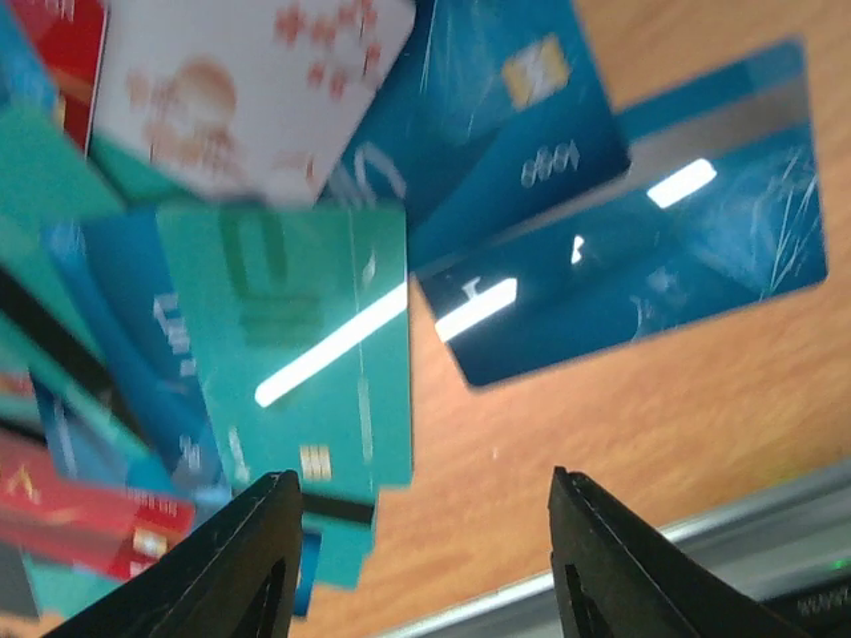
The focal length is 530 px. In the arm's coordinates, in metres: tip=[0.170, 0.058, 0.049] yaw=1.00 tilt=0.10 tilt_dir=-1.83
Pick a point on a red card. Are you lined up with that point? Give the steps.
Red card: at (67, 32)
Going straight down, the gripper lands at: (442, 369)
Offset right in the picture ≈ -0.071 m
Offset up in the picture ≈ 0.076 m
Picture right, in the arm's axes = (cos(yaw), sin(yaw)) = (cos(1.00), sin(1.00)) = (0.540, 0.841)
Picture up, in the arm's axes = (-sin(yaw), cos(yaw)) = (-0.841, 0.540)
Move = offset right × picture right + offset up × picture up = -0.071 × (0.540, 0.841) + 0.076 × (-0.841, 0.540) = (-0.102, -0.019) m
Goal = tip + move = (0.170, 0.058) + (-0.102, -0.019) = (0.068, 0.039) m
Distance to move = √((-0.102)² + (-0.019)²) = 0.104 m
Lined up (within 0.02 m)? 0.104 ≥ 0.02, so no
